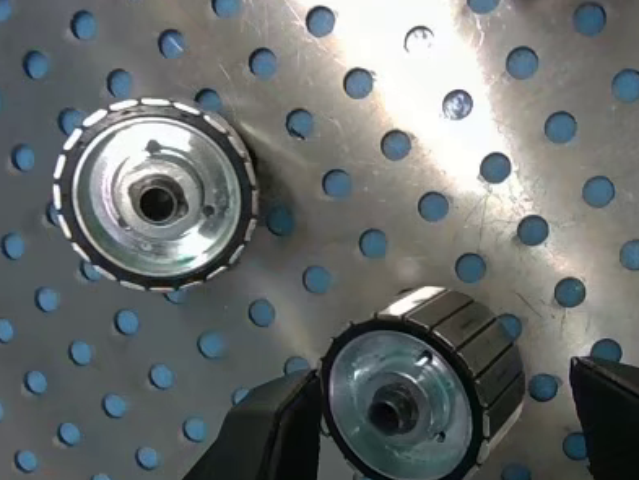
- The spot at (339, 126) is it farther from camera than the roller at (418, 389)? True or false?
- True.
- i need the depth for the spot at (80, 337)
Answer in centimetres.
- Close to 16.4 cm.
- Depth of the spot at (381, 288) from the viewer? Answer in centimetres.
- Around 14.3 cm.
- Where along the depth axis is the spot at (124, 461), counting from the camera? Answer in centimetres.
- 16.2 cm.
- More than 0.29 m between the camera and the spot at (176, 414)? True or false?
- False.
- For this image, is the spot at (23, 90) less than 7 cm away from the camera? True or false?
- False.
